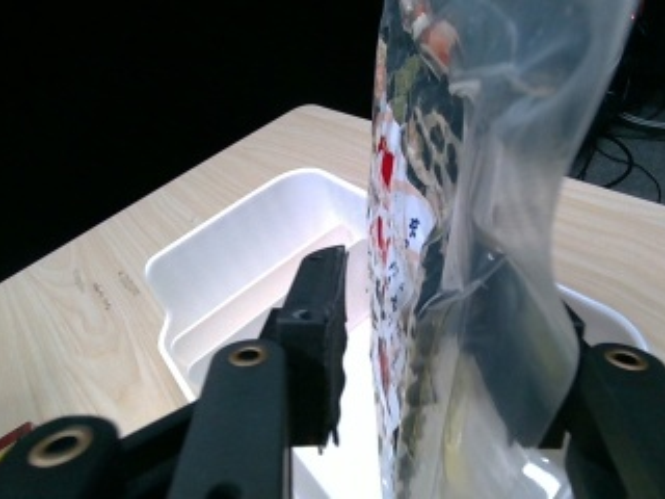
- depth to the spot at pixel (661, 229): 29.4 cm
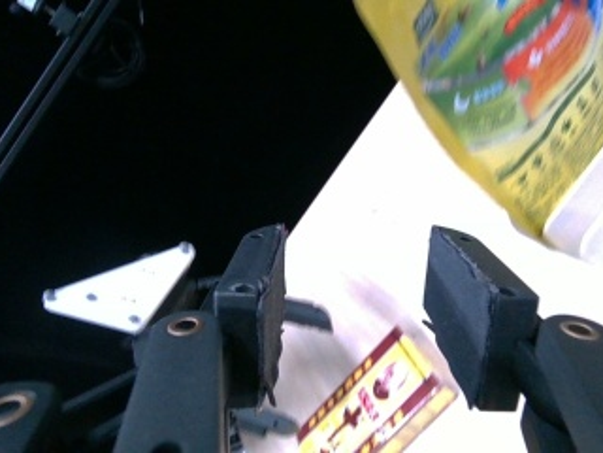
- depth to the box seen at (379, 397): 28.2 cm
